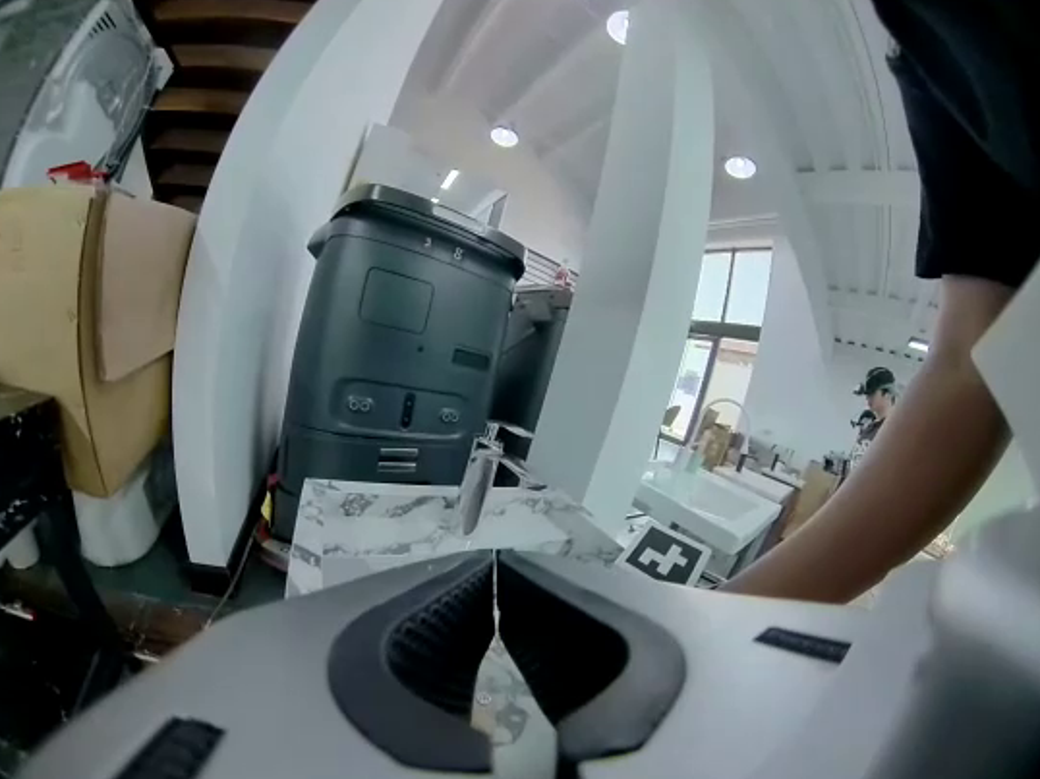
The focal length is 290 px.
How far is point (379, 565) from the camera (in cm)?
31.3
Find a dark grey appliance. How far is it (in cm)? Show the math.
Location: (406, 364)
Edges: (295, 356), (494, 386)
Size in pixels = sqrt((494 - 295)^2 + (386 - 356)^2) = 201 px
Physical size: about 50.9 cm
Distance from the camera = focal length * physical size / size in pixels = 290 * 50.9 / 201 = 73.4 cm
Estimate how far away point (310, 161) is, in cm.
61.0
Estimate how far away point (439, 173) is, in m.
3.715
